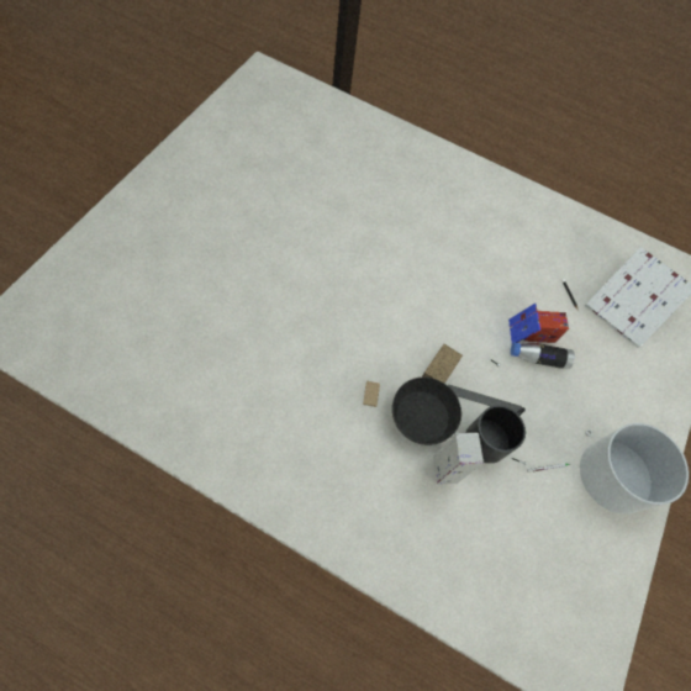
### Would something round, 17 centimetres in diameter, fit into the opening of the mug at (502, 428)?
no

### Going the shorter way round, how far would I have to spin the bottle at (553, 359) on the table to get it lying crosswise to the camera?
about 9 deg

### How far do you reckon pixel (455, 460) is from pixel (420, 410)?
about 20 centimetres

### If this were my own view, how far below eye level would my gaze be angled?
about 63 deg

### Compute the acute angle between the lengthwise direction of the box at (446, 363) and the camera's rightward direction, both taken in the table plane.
about 56 deg

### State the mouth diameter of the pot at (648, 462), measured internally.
about 15 centimetres

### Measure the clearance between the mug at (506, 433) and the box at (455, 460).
about 3 centimetres

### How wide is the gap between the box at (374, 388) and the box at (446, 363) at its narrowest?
about 9 centimetres

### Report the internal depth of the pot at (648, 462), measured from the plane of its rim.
about 11 centimetres

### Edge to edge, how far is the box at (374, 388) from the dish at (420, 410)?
about 3 centimetres

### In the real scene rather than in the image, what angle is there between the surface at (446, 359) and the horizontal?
about 0 deg

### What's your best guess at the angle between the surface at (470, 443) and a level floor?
about 0 deg

